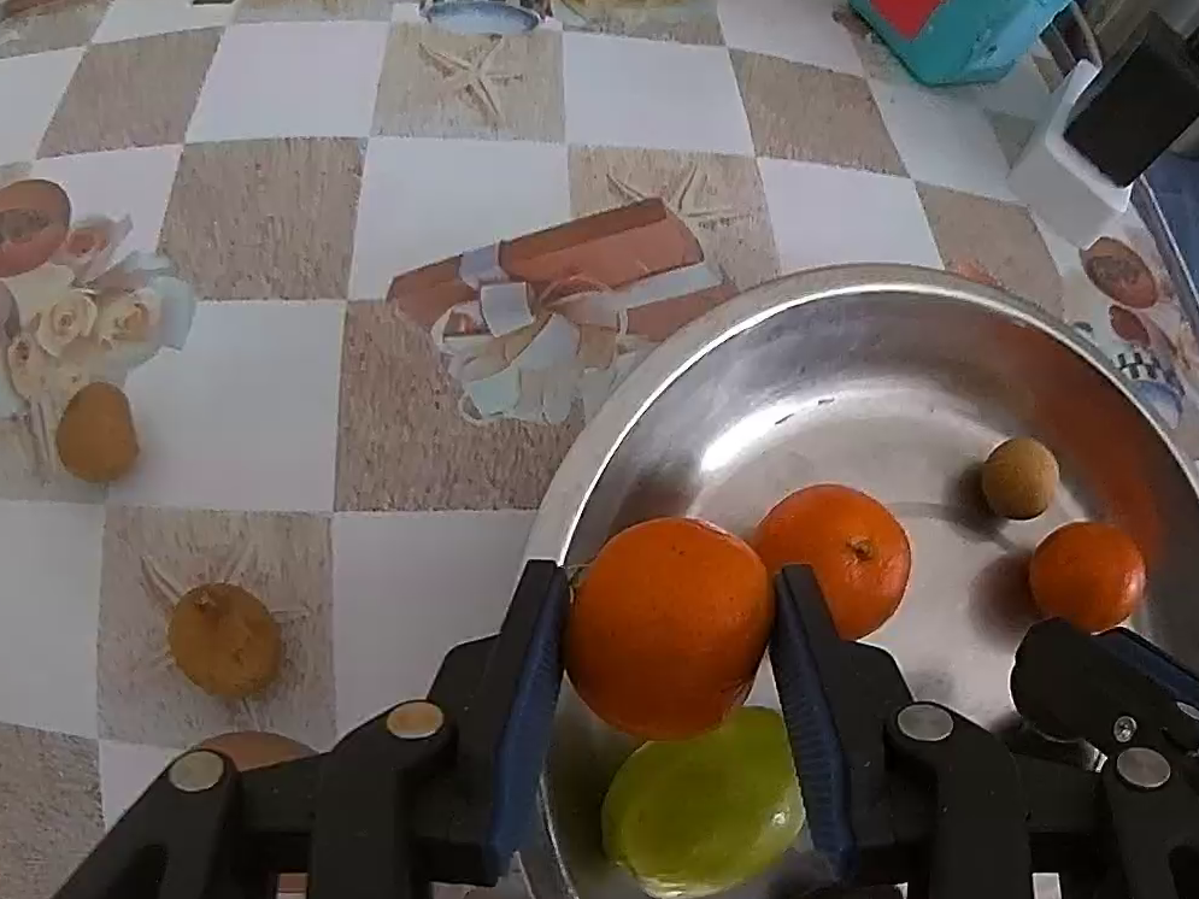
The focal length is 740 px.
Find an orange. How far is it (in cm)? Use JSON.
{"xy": [670, 617], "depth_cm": 10.1}
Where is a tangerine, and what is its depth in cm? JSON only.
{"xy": [1085, 573], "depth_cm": 18.2}
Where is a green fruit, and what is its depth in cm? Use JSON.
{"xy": [704, 812], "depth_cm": 13.0}
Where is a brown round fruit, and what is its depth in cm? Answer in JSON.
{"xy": [1018, 475], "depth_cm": 20.2}
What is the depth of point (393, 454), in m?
0.18
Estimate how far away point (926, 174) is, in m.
0.28
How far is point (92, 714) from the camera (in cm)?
13.0
